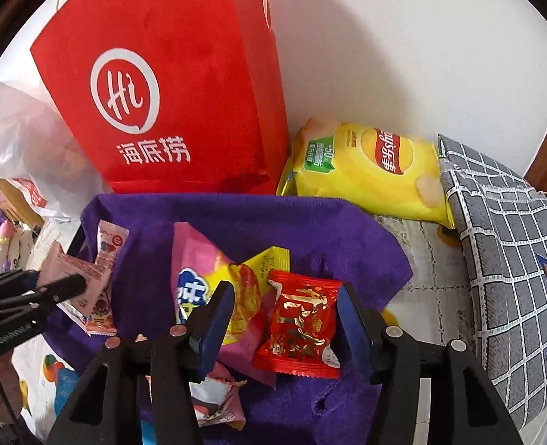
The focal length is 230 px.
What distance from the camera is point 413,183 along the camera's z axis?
193mm

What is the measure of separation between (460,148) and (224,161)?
11.38 inches

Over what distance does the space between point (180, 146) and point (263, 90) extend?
0.081m

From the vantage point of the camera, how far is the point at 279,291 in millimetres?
144

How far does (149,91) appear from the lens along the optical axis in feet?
0.433

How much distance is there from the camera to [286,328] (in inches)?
5.09

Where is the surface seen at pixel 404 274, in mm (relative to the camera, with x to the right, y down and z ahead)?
(102, 41, 156)

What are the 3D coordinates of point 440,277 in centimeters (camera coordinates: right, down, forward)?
(15.4, 5.0, 16.7)

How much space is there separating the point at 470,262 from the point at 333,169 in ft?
0.487

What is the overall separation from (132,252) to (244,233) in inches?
5.35

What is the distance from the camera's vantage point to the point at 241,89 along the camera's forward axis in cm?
12.6

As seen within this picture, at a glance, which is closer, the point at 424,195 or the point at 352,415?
the point at 352,415

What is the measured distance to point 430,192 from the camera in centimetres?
18.8

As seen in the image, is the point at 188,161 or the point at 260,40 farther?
the point at 188,161

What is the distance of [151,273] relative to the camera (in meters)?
0.209

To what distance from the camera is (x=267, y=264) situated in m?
0.155

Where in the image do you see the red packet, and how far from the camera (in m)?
(300,325), 0.128 m

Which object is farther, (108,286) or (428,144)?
(428,144)
